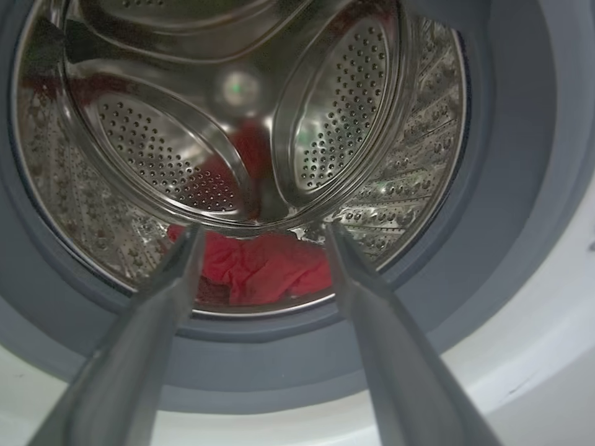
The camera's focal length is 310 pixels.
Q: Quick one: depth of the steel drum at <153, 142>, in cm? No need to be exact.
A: 48 cm, roughly.
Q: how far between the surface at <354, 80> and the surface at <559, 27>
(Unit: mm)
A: 426 mm or so.
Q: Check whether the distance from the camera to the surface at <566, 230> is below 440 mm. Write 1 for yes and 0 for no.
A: 1
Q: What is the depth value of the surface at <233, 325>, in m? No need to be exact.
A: 0.29 m from the camera.
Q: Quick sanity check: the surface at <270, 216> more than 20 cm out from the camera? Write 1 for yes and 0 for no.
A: 1
